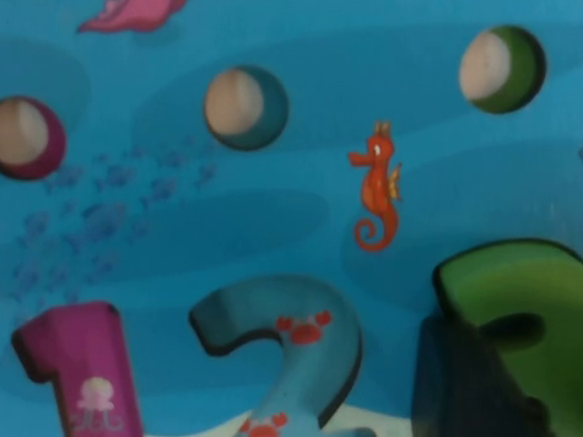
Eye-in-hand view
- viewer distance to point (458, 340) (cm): 10.5
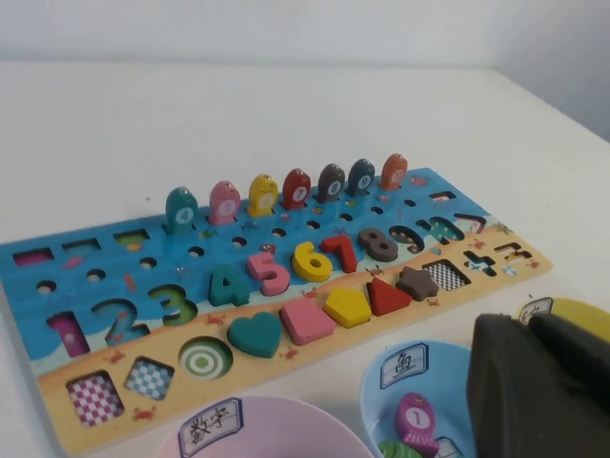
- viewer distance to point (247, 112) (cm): 68.1
